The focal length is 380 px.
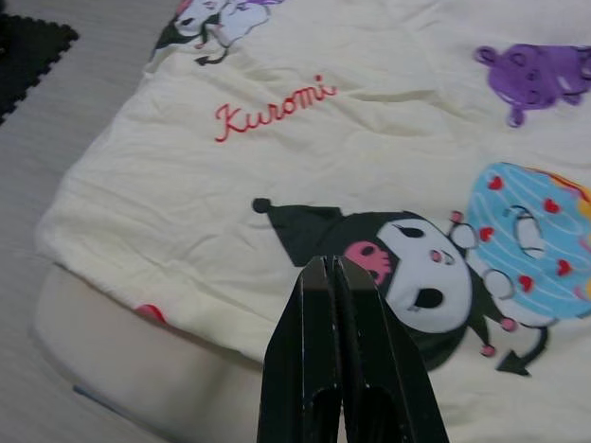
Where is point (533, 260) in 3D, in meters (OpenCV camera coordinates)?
(0.192, 0.032, 0.310)

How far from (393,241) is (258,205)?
131 millimetres

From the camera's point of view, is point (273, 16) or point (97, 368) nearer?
point (97, 368)

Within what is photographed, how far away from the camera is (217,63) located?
1.517 feet

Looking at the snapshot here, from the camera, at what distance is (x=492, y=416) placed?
0.276 m

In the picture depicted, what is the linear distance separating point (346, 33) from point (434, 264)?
11.29 inches

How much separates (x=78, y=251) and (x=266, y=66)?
286mm

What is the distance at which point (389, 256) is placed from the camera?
12.91 inches

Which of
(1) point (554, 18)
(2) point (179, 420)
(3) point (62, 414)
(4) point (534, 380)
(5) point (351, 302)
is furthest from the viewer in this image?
(3) point (62, 414)

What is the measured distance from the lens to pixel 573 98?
375 mm

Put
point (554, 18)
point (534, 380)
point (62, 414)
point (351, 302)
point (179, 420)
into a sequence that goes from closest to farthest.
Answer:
point (351, 302), point (534, 380), point (179, 420), point (554, 18), point (62, 414)

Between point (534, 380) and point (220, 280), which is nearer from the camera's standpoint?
point (534, 380)

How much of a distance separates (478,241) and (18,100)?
4.485ft

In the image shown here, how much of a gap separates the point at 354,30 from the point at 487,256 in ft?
0.961

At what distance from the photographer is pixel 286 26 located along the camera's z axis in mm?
460

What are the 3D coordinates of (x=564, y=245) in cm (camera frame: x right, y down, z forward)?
(21.9, 2.0, 31.2)

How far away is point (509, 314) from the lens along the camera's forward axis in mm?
295

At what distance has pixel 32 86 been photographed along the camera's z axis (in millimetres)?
1192

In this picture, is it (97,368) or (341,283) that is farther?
(97,368)

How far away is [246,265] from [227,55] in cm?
26.7

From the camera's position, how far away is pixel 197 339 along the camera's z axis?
0.350 m

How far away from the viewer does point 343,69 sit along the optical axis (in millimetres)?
423

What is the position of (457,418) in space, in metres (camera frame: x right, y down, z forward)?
(0.117, 0.143, 0.278)
